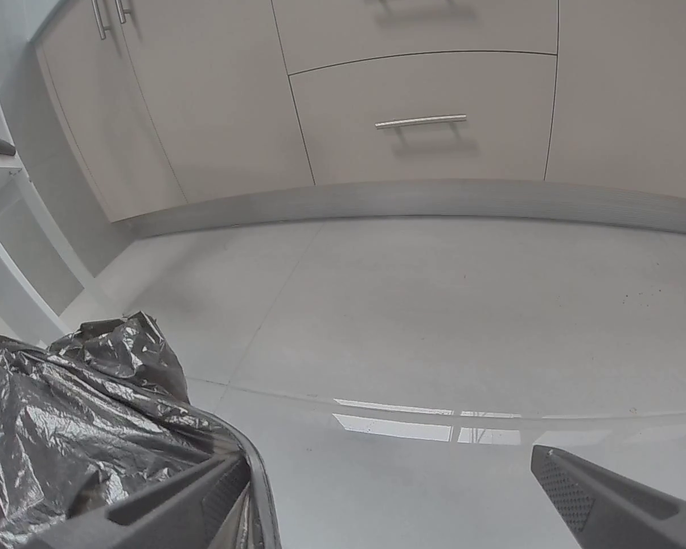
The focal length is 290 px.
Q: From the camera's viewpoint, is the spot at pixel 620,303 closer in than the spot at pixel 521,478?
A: No
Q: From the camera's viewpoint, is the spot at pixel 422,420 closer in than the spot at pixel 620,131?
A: Yes
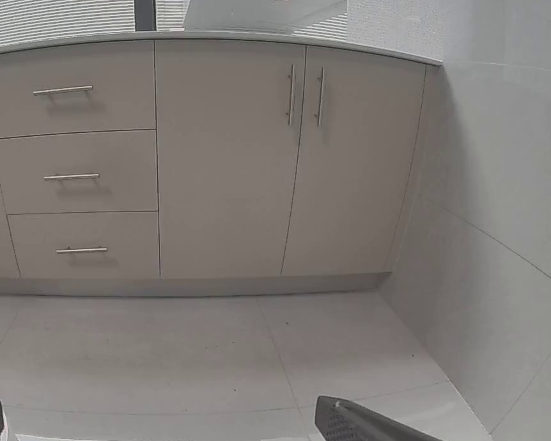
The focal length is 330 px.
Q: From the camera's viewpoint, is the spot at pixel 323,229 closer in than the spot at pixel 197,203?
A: No
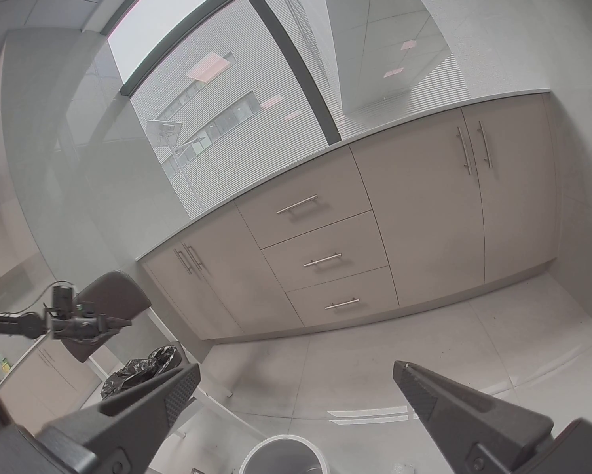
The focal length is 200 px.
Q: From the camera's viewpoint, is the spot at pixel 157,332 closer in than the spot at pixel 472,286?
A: No
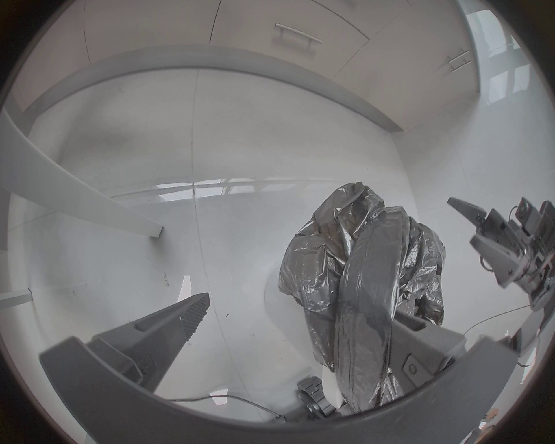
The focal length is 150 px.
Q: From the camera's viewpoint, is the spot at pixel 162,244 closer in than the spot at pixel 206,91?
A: Yes
